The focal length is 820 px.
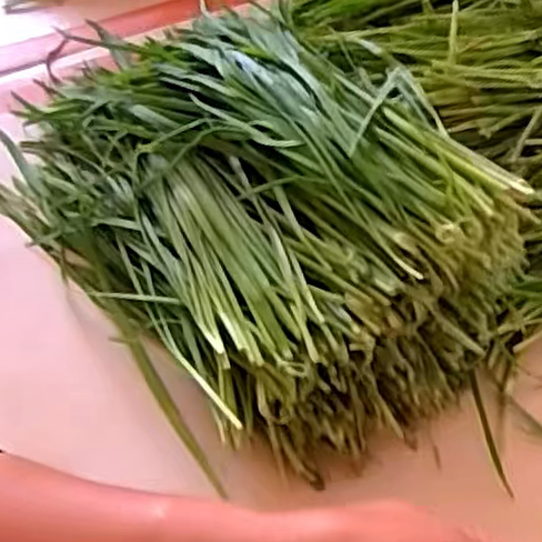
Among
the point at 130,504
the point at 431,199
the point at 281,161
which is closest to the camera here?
the point at 130,504

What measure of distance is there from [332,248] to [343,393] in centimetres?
6.9

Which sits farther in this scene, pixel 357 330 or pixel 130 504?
pixel 357 330

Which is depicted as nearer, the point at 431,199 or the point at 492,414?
the point at 431,199

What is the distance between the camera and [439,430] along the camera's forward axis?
0.418m

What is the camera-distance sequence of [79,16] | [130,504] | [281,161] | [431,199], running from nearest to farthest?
[130,504]
[431,199]
[281,161]
[79,16]

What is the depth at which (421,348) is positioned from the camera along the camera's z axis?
0.402 meters

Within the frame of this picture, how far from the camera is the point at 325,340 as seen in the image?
0.370 metres

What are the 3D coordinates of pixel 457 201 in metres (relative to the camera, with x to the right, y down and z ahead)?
(0.082, -0.031, 0.365)

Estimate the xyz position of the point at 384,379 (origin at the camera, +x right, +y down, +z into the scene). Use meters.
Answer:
(0.054, 0.051, 0.391)

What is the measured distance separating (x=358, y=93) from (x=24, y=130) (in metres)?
0.250

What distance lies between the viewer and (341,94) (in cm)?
42.1

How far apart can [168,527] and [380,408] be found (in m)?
0.125

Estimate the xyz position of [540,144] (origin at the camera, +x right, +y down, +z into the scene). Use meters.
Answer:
(0.157, -0.074, 0.483)

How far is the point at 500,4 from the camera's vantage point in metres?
0.550

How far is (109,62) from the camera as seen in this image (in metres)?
0.595

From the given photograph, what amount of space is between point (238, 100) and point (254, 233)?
82 millimetres

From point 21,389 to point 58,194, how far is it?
0.135 metres

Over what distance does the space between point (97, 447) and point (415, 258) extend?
187mm

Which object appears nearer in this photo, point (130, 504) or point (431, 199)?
point (130, 504)

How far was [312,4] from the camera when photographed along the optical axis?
0.591 meters

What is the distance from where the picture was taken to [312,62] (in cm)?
44.6

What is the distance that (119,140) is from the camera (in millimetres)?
486
